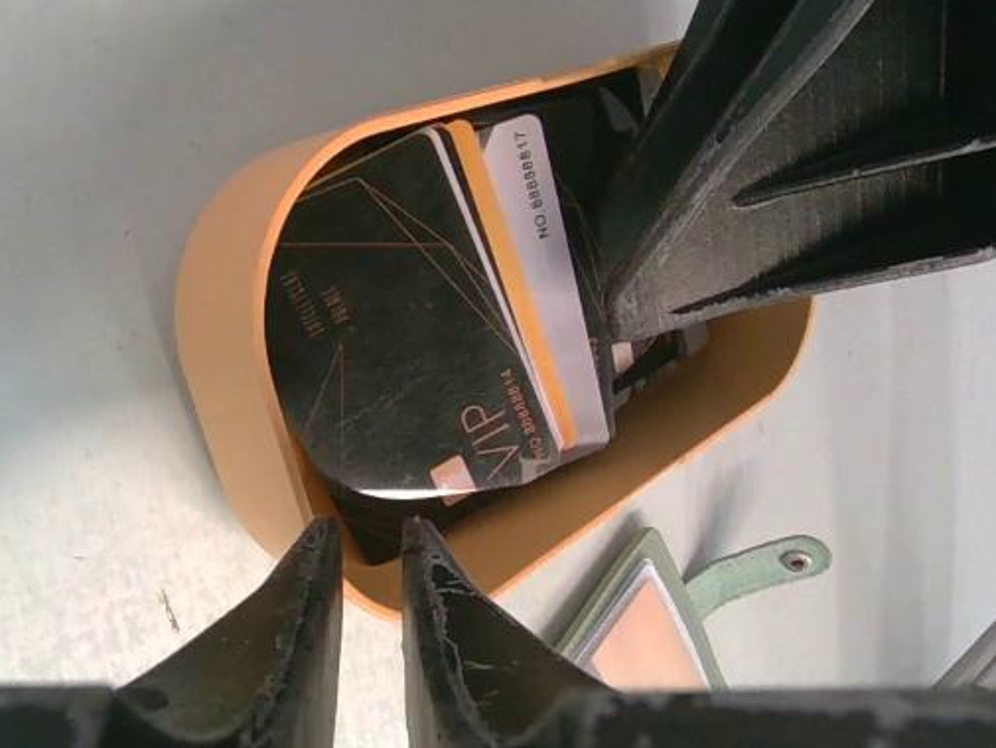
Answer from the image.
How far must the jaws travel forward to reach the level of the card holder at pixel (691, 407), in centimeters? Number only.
8
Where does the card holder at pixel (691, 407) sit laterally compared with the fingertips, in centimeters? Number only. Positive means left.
-9
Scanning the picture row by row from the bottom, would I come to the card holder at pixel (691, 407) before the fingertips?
no
